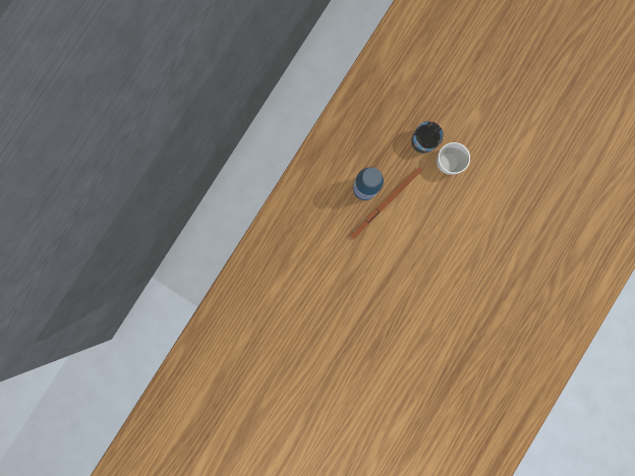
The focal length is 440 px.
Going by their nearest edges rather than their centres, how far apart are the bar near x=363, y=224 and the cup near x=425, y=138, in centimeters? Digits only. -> 2.4
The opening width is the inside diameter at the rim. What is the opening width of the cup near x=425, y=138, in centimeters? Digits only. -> 4.7
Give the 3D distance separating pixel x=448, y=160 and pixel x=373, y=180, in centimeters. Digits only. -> 18.9
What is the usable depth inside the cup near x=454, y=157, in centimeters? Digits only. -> 3.7
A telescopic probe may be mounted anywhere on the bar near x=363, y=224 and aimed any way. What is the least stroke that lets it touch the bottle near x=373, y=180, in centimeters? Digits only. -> 1.8
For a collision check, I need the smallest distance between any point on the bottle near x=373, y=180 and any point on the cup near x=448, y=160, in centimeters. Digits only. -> 10.6
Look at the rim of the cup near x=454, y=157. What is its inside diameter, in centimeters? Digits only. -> 5.1
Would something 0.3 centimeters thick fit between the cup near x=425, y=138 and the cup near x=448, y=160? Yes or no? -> Yes.
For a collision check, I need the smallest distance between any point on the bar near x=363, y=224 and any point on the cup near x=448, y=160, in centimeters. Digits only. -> 2.6
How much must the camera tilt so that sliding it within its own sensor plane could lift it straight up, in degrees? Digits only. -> 87
